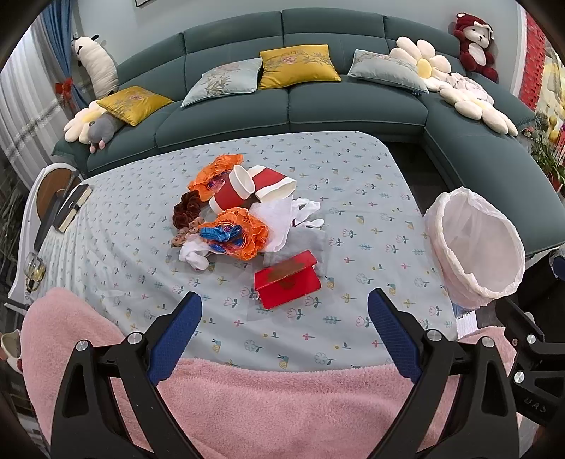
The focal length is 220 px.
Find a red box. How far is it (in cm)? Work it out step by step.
Position in the image: (277, 290)
Endpoints: (258, 293), (313, 269)
Span in pixels = √((313 - 258)² + (293 - 269)²) = 60 px
Actual span ≈ 8.9 cm
Depth = focal length · actual span / span in pixels = 220 · 8.9 / 60 = 32.6 cm
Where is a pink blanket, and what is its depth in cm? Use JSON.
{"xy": [234, 413], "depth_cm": 19.3}
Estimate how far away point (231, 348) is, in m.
0.267
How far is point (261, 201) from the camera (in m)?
0.383
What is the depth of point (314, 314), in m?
0.287
